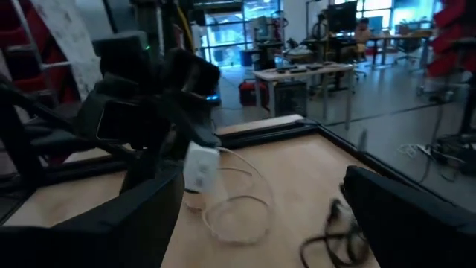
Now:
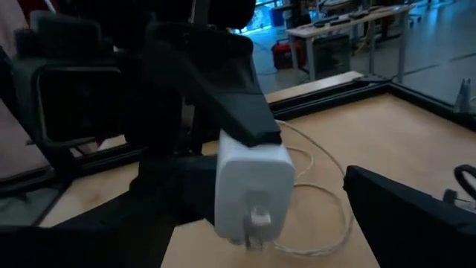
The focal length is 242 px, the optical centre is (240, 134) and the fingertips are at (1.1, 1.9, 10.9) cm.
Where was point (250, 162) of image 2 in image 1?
[202, 151]
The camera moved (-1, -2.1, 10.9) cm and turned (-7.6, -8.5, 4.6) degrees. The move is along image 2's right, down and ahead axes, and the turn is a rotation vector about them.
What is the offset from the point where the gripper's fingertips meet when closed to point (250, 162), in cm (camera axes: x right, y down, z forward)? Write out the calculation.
In image 1: (202, 151)
Lens distortion: small
Without the rotation = (202, 151) rotated by (7.6, 8.5, -4.6) degrees = (238, 120)
Parallax in y = 120 - 162 = -42 px
Pixels from centre = 120 - 134 = -14 px
Depth = (focal length * move down - pixels from centre * move ahead) / parallax = (242 * (-2.1) - (-14) * 10.9) / (-42) = (-508.2 - (-152.6)) / (-42) = -355.6 / (-42) = 8.5 cm
Right of the camera = (x - centre x) * depth / focal length = (250 - 240) * 8.5 / 242 = 0.4 cm
Down from the camera = (y - centre y) * depth / focal length = (162 - 134) * 8.5 / 242 = 1.0 cm
Offset = (right, down, depth) - fingertips = (0.4, 1.0, 8.5) - (1.1, 1.9, 10.9) = (-0.7, -0.9, -2.4) cm
Between the fingers? maybe
